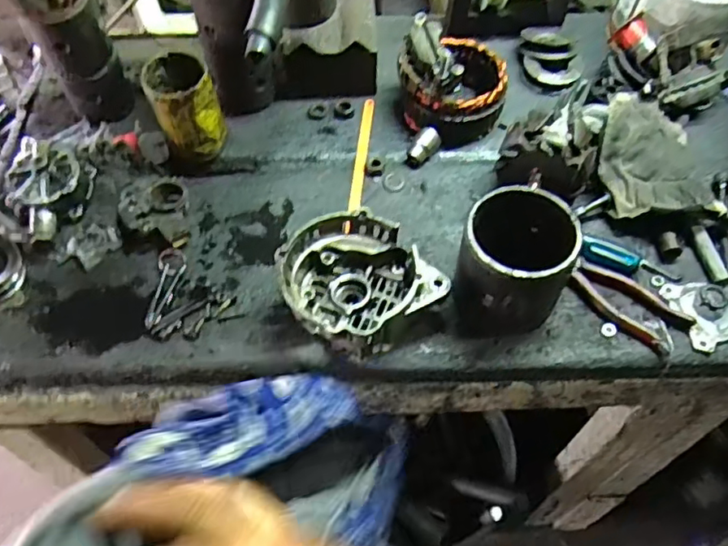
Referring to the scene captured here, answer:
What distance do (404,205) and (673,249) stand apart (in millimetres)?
308

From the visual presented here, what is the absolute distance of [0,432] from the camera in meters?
0.684

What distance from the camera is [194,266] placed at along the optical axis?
2.239 ft

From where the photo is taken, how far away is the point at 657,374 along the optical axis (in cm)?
61.7

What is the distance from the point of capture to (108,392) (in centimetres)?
62.7

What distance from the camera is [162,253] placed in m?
0.689

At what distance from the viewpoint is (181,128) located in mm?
712

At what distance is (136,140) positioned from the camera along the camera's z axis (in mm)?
744

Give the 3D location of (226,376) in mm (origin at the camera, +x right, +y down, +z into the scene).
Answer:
(-145, 109, 625)

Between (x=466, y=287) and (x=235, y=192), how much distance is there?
0.321 m

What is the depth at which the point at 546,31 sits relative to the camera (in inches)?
33.12

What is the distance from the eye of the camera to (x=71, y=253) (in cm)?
68.7

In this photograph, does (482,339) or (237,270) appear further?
(237,270)

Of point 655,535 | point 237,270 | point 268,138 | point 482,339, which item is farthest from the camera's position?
point 655,535

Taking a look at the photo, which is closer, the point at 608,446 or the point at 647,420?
the point at 647,420

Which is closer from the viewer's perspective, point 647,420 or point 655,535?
point 647,420

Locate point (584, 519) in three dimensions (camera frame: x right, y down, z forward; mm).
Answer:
(439, 491, 1184)

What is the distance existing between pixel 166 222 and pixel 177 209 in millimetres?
22

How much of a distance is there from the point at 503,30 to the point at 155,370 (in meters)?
0.659

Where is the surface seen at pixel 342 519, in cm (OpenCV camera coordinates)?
(-1.2, 13.1, 31.7)

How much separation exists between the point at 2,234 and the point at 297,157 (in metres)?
0.352

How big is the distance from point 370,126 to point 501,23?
0.261m

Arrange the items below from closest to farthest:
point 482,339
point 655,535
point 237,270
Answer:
point 482,339
point 237,270
point 655,535
